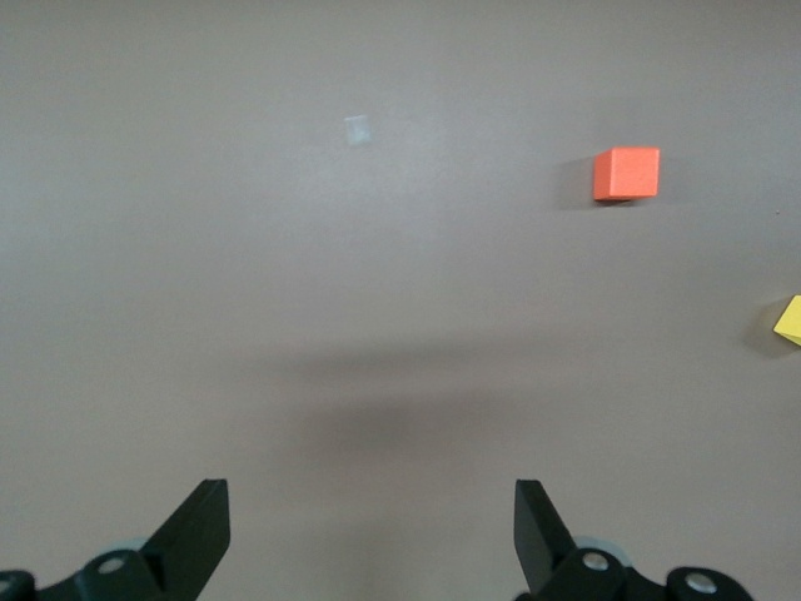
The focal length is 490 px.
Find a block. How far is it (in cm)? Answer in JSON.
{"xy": [627, 169], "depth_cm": 49.8}
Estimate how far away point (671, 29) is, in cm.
52.0
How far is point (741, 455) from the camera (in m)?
0.583
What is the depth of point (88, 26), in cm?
51.8
